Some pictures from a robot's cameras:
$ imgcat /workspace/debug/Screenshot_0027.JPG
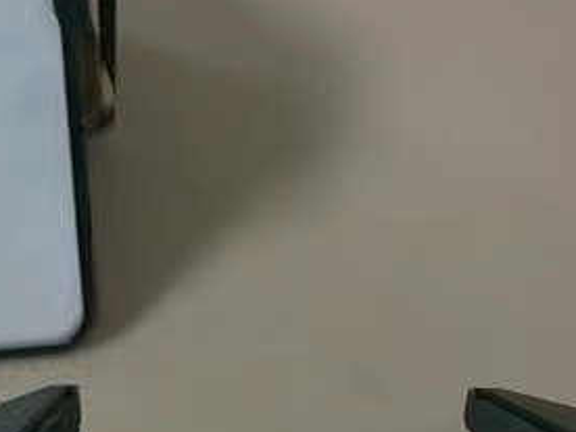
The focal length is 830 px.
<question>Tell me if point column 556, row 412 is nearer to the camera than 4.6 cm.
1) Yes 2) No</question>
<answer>2) No</answer>
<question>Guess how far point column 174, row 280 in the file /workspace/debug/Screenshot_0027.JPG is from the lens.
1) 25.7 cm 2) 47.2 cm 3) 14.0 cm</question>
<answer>1) 25.7 cm</answer>
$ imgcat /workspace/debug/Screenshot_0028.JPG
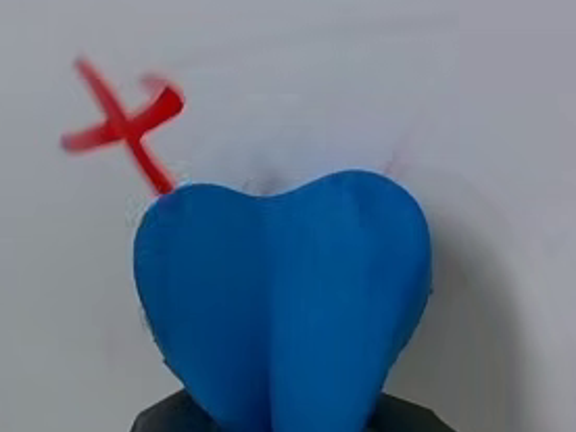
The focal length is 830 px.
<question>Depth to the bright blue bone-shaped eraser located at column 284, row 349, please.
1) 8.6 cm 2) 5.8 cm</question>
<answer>1) 8.6 cm</answer>
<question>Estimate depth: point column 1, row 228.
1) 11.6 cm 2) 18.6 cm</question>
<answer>1) 11.6 cm</answer>
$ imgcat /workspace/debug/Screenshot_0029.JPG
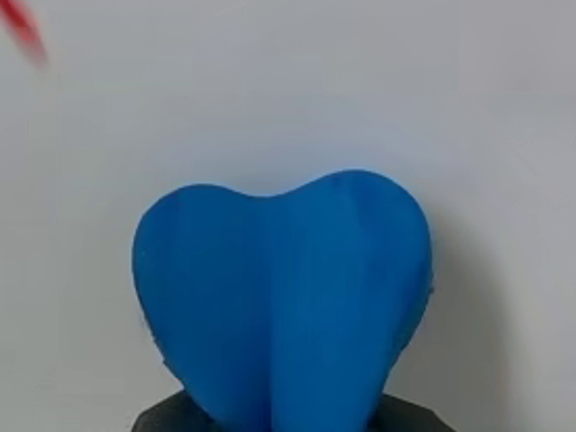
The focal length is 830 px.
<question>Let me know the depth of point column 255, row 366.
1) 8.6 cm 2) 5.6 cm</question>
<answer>1) 8.6 cm</answer>
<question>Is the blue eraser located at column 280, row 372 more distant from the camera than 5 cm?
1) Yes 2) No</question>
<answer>1) Yes</answer>
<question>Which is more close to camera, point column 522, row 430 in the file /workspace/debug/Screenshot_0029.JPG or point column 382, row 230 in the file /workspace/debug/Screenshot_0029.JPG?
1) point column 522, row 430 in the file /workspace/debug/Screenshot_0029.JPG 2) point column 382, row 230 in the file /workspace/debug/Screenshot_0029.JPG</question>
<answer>2) point column 382, row 230 in the file /workspace/debug/Screenshot_0029.JPG</answer>
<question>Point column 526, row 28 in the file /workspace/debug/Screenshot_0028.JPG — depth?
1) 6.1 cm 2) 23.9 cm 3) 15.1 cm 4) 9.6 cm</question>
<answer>4) 9.6 cm</answer>
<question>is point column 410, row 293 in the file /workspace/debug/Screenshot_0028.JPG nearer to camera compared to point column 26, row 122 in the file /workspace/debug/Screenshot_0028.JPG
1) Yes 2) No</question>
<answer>1) Yes</answer>
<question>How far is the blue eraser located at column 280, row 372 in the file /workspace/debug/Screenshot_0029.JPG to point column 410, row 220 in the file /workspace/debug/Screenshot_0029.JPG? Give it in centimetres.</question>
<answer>2.1 cm.</answer>
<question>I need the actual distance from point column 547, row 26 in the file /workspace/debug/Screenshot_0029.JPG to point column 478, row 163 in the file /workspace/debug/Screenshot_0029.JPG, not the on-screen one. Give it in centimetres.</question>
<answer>1.7 cm.</answer>
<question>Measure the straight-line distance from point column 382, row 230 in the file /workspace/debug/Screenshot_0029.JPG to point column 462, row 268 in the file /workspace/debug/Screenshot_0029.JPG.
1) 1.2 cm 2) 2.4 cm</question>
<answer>2) 2.4 cm</answer>
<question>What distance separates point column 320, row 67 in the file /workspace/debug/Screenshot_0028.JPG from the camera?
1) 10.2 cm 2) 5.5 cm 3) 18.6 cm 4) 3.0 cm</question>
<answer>1) 10.2 cm</answer>
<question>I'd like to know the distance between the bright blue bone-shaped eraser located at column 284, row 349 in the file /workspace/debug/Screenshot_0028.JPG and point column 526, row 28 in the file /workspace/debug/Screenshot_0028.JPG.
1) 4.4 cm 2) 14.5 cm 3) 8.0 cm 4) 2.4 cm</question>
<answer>1) 4.4 cm</answer>
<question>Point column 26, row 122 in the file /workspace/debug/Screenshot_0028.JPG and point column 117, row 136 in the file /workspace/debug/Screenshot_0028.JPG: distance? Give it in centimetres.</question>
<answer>1.3 cm.</answer>
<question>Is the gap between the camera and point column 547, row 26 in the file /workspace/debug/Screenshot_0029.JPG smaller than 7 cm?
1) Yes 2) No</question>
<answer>2) No</answer>
